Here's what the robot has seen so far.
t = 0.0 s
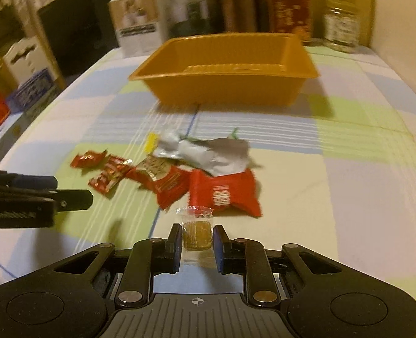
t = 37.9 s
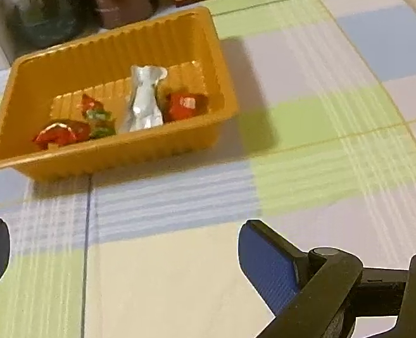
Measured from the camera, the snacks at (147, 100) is 50 cm away.
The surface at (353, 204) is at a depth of 42 cm.
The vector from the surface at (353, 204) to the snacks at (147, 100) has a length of 24 cm.
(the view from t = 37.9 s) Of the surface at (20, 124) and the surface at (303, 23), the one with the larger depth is the surface at (303, 23).
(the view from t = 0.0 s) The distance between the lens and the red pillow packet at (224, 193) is 20 cm.
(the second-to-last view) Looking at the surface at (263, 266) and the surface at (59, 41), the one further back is the surface at (59, 41).
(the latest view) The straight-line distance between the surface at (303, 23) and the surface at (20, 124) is 40 cm.
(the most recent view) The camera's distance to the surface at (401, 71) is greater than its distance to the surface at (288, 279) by 42 cm.
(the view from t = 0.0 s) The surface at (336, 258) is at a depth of 16 cm.
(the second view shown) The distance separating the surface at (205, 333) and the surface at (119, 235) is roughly 14 cm.
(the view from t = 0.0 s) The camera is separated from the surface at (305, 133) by 27 cm.
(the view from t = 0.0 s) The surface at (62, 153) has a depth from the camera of 31 cm.
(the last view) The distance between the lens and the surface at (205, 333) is 37 cm.
